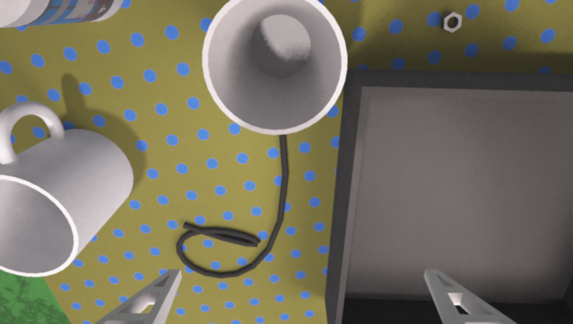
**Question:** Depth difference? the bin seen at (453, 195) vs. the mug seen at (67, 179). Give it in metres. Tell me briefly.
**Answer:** by 0.079m

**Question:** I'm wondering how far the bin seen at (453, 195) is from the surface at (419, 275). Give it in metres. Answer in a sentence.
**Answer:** They're about 0.099m apart.

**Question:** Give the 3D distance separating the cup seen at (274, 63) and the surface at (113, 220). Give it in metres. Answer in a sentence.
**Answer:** It comes to 0.225m.

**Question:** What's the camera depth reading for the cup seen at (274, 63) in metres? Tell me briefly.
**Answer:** 0.278m or so.

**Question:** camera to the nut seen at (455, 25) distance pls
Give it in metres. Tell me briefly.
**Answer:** Roughly 0.264m.

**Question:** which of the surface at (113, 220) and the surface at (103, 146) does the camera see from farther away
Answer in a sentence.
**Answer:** The surface at (113, 220) is further.

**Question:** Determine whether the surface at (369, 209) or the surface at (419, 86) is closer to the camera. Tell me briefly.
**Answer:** Should be the surface at (419, 86).

